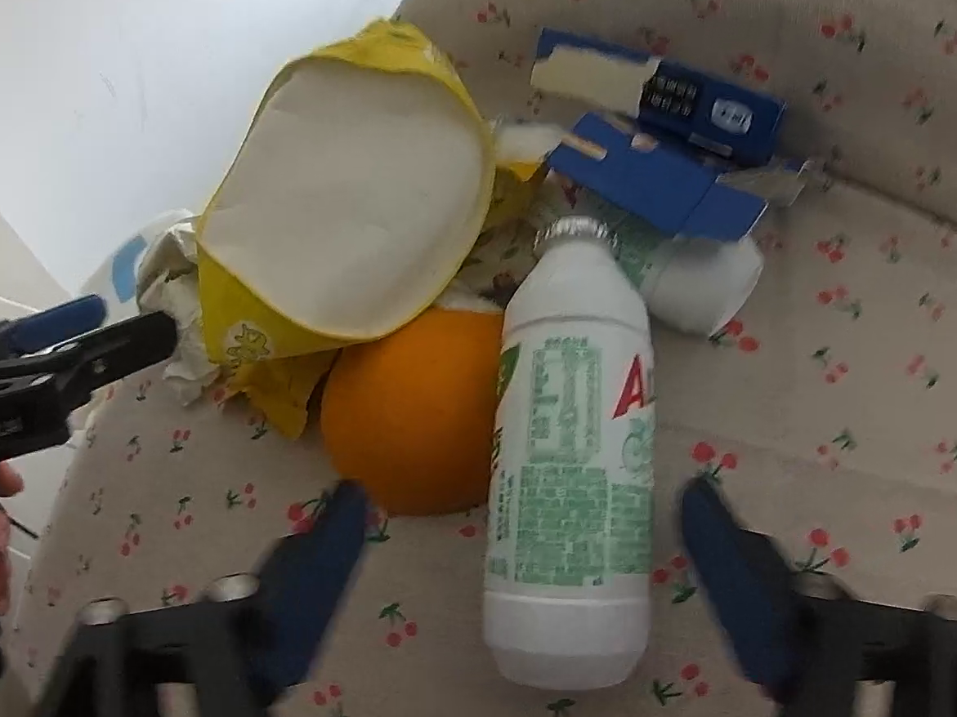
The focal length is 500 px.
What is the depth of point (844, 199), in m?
0.176
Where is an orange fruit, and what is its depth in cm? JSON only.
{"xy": [410, 398], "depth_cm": 12.8}
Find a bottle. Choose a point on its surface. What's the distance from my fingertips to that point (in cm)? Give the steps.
Where the fingertips would meet: pixel (530, 493), depth ≈ 12.9 cm
Bottle: pixel (565, 622), depth ≈ 8.9 cm
Ahead = object depth - fingertip depth = 8.9 - 12.9 = -4.0 cm
Right of the fingertips ≈ 0.7 cm
Down from the fingertips ≈ 1.6 cm
Distance = sqrt(ahead^2 + right^2 + down^2) = sqrt((-4.0)^2 + 0.7^2 + 1.6^2) = 4.4 cm
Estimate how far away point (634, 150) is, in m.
0.135
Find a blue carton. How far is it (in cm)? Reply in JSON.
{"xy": [637, 172], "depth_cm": 13.3}
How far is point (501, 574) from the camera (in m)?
0.099
